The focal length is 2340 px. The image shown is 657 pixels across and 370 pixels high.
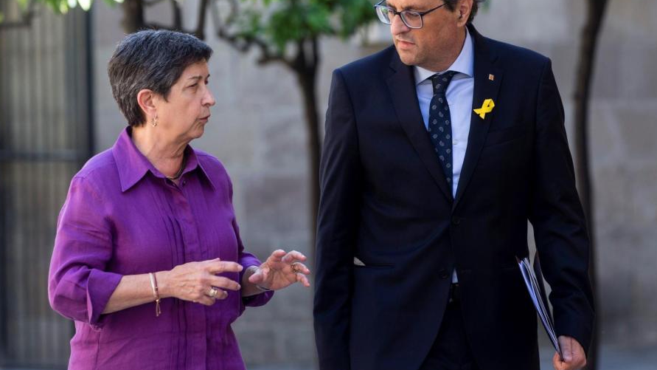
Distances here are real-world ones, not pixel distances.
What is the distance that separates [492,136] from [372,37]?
12.8 m

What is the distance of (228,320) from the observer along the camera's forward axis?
680 cm

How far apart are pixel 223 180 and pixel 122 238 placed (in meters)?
0.74

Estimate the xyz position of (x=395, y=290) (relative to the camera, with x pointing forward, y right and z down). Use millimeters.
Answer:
(6858, 196, 308)

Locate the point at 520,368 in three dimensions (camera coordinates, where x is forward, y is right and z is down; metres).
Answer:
(6.88, 0.56, 0.54)

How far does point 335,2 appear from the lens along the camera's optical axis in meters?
15.1

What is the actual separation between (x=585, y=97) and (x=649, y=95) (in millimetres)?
7229

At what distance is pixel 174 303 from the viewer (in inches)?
258

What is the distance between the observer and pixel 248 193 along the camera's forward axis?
19762 millimetres

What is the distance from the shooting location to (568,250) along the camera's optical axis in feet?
22.5

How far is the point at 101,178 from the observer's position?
655 centimetres

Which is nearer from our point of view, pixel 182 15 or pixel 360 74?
pixel 360 74

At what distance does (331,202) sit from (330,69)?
511 inches

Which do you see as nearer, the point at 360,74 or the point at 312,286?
the point at 360,74

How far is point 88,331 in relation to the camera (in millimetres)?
6586

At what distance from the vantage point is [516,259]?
6911mm

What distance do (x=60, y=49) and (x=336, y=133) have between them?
1290 centimetres

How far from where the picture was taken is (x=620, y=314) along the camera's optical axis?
64.8 feet

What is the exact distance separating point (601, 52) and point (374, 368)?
1313 cm

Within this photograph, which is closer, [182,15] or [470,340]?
[470,340]

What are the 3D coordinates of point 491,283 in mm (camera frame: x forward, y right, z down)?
(6777, 471, 285)
